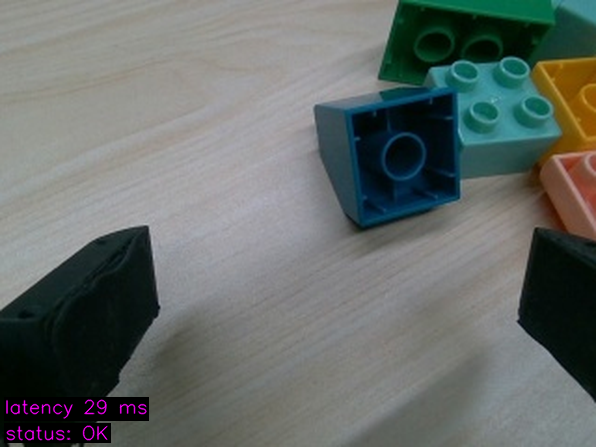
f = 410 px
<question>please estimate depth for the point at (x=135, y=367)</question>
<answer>approximately 4.0 in</answer>
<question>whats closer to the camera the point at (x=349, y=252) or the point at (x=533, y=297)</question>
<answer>the point at (x=533, y=297)</answer>
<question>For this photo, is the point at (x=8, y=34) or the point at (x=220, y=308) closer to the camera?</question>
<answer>the point at (x=220, y=308)</answer>
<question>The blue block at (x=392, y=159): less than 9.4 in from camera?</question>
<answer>yep</answer>
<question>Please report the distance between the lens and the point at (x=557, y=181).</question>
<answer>approximately 4.4 in</answer>
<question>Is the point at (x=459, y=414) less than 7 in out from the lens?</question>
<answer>yep</answer>
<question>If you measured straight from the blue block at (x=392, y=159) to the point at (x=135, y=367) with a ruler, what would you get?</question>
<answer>approximately 3.5 in</answer>
